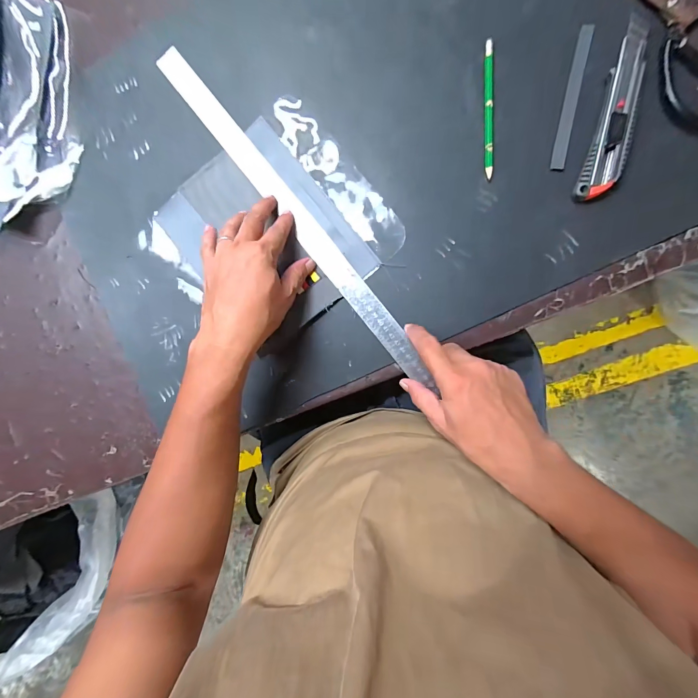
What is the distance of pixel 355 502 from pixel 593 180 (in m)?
0.38

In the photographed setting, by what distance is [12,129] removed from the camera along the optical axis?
1.304ft

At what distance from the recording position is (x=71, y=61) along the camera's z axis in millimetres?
401

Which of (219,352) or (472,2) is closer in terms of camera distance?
(219,352)

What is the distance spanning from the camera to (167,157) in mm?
397

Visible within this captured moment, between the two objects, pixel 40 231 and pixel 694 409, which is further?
pixel 694 409

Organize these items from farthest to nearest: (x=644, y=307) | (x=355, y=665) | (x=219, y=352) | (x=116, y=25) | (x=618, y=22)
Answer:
(x=644, y=307) → (x=116, y=25) → (x=618, y=22) → (x=219, y=352) → (x=355, y=665)

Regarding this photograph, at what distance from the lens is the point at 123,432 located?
1.380 feet

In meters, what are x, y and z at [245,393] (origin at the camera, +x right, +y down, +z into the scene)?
(-0.124, 0.054, 0.398)

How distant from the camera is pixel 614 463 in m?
1.08

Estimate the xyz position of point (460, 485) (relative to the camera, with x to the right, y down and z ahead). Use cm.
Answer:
(9.6, 11.8, 28.6)

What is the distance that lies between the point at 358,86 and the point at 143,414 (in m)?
0.46

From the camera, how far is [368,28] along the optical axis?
358mm

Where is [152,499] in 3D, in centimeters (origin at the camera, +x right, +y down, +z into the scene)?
(-17.5, 13.4, 29.4)

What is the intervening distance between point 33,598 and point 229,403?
102.5cm

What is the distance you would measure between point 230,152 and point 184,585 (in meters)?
0.44

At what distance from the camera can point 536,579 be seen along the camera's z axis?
229mm

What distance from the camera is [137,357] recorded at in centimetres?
40.9

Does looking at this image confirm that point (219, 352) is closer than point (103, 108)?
Yes

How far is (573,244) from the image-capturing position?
34.5cm

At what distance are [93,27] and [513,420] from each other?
63.5cm

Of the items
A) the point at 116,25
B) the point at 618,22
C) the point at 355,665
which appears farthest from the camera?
the point at 116,25

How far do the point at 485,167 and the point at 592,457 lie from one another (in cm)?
114.2
